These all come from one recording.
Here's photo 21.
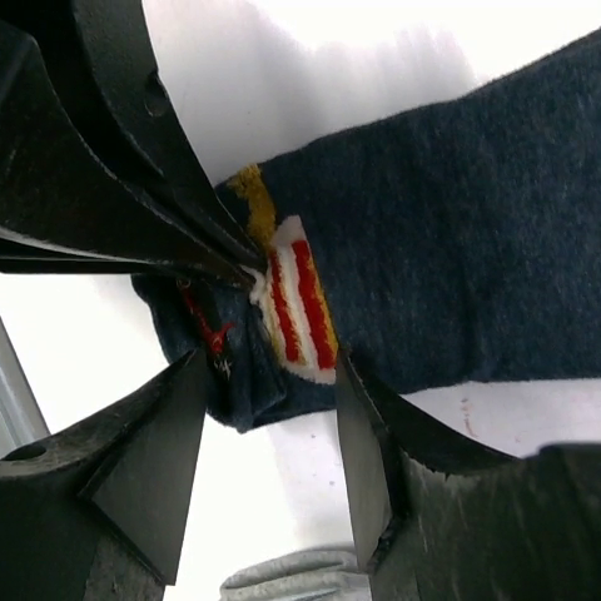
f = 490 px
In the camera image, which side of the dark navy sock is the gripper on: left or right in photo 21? left
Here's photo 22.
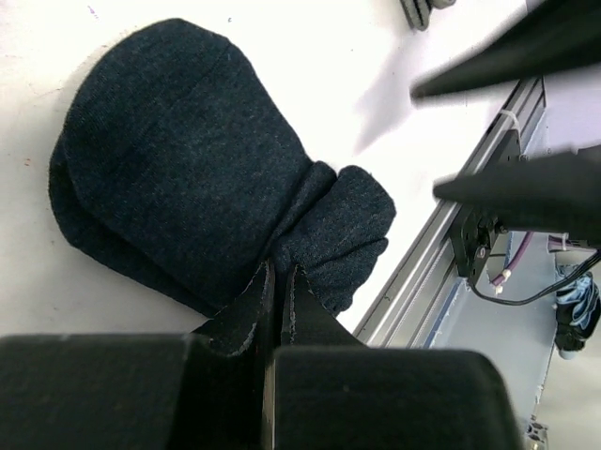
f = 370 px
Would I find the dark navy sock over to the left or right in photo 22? left
